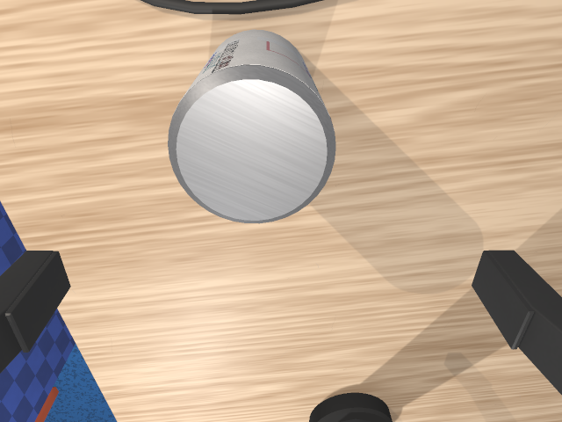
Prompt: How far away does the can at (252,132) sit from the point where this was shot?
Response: Roughly 149 millimetres.

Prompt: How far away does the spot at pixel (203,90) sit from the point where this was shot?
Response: Roughly 142 millimetres.

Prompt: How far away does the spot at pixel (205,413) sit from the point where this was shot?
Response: Roughly 432 millimetres.

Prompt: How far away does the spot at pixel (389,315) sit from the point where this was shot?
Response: Roughly 368 millimetres.

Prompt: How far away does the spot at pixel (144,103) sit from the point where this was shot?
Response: Roughly 263 millimetres.

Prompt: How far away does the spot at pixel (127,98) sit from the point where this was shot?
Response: Roughly 261 millimetres.

